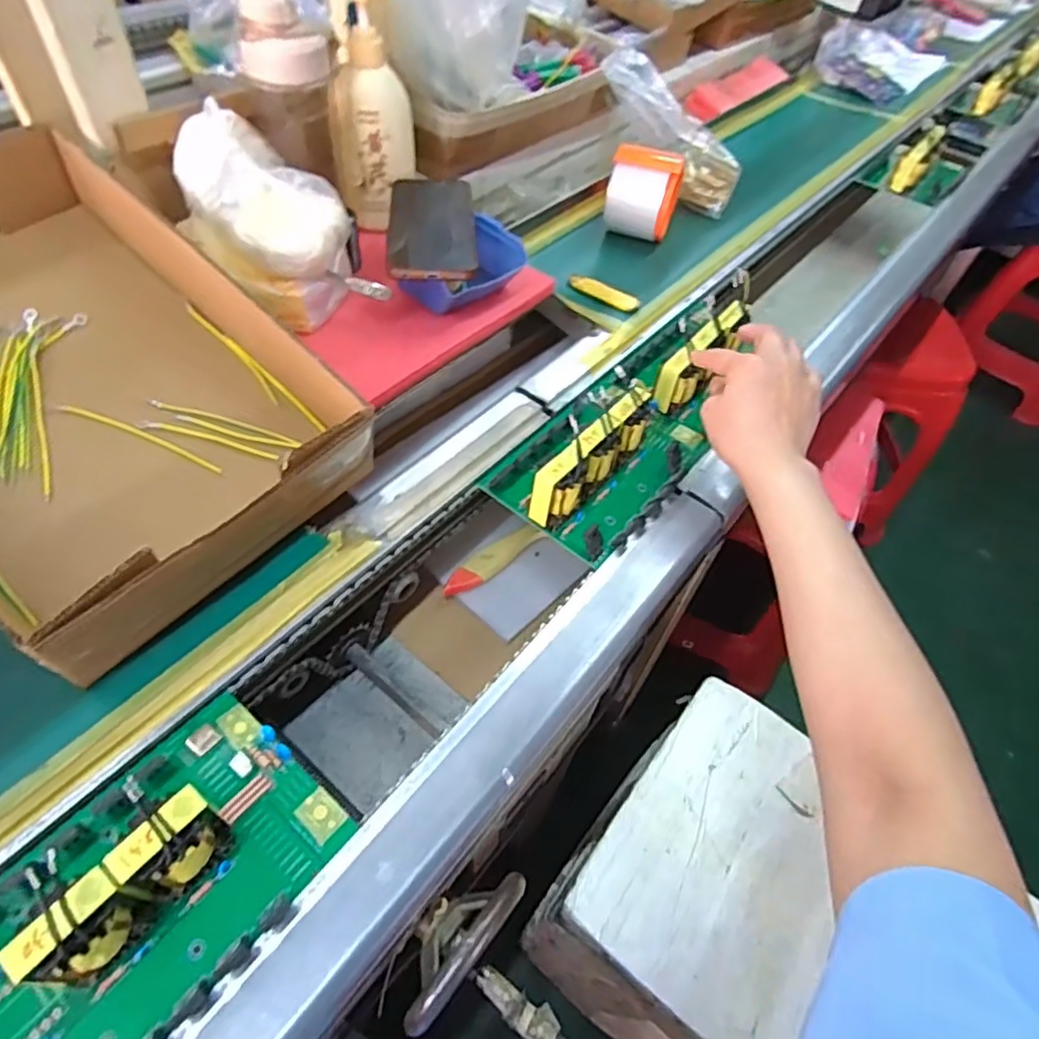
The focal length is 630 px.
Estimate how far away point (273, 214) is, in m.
0.47
